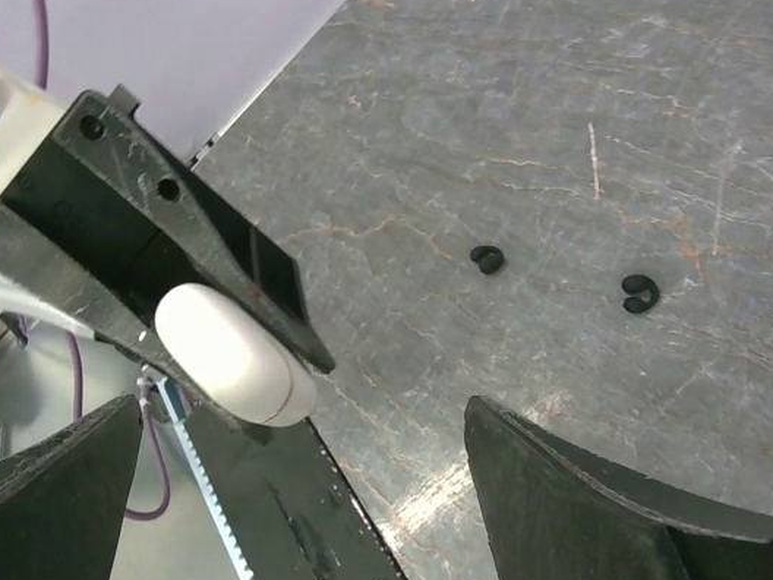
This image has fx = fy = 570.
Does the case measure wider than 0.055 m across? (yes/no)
no

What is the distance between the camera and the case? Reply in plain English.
The z-distance from the camera to the case is 0.160 m.

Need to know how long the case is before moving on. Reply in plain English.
In the real world, the longest dimension of the case is about 0.055 m.

